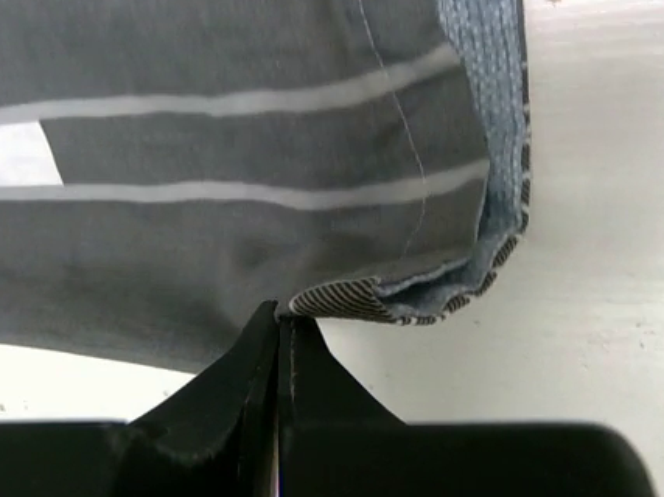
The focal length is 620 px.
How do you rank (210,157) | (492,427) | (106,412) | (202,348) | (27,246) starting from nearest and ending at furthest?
(492,427) → (210,157) → (202,348) → (27,246) → (106,412)

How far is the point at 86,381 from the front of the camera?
0.28 m

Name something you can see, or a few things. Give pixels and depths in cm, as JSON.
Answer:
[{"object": "mat", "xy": [118, 11], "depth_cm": 17.6}, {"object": "striped hem", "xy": [341, 300], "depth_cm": 13.7}]

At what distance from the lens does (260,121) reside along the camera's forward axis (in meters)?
0.17

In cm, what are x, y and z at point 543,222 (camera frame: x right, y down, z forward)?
(5.3, -0.7, 15.7)

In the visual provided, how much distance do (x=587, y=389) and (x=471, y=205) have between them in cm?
6.4

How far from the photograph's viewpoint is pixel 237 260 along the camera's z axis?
0.20 meters

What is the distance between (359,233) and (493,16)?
67 mm

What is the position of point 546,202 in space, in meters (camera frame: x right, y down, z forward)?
(0.053, -0.012, 0.155)

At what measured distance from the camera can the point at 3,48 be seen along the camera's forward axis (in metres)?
0.20

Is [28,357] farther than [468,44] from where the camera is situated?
Yes

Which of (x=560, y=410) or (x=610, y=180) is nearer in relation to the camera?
(x=610, y=180)

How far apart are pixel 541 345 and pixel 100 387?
19.4 centimetres

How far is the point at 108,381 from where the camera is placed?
26.8 centimetres

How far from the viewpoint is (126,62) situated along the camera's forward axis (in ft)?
0.61

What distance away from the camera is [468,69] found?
0.14 meters

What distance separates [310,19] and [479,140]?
5.2 cm

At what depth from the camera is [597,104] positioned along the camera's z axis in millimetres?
142
